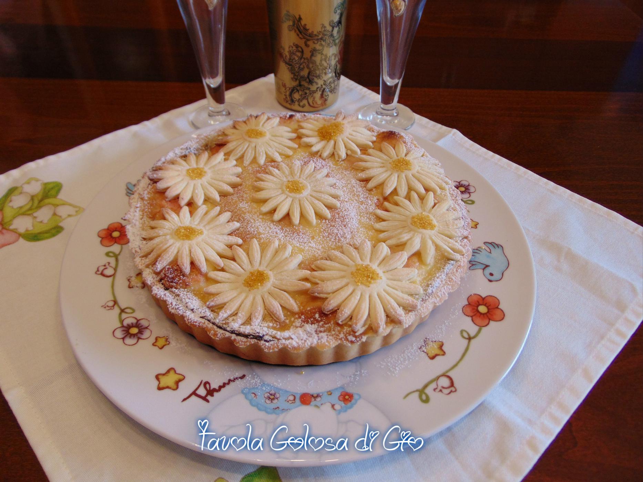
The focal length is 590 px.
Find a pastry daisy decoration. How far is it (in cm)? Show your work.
Position in the image: (365, 286)
Endpoints: (308, 277), (420, 294)
Size in the image = sqrt((420 - 308)^2 + (294 - 277)^2) = 113 px
True size: about 7.5 cm
Depth = focal length * true size / size in the image = 590 * 7.5 / 113 = 39.2 cm
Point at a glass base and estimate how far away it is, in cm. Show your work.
Position in the image: (388, 119)
Endpoints: (359, 113), (415, 120)
Size in the image = sqrt((415 - 359)^2 + (120 - 113)^2) = 56 px
True size: about 5.9 cm
Depth = focal length * true size / size in the image = 590 * 5.9 / 56 = 62.2 cm
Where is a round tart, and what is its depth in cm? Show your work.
Position in the image: (299, 238)
Endpoints: (127, 232), (469, 238)
Size in the image = sqrt((469 - 127)^2 + (238 - 232)^2) = 342 px
True size: about 24.7 cm
Depth = focal length * true size / size in the image = 590 * 24.7 / 342 = 42.6 cm
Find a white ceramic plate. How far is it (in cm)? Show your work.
Position in the image: (295, 389)
Endpoints: (73, 347), (523, 341)
Size in the image = sqrt((523 - 73)^2 + (347 - 341)^2) = 450 px
True size: about 29.3 cm
Depth = focal length * true size / size in the image = 590 * 29.3 / 450 = 38.4 cm
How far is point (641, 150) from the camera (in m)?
0.60
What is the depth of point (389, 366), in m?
0.39
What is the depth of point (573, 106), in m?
0.66
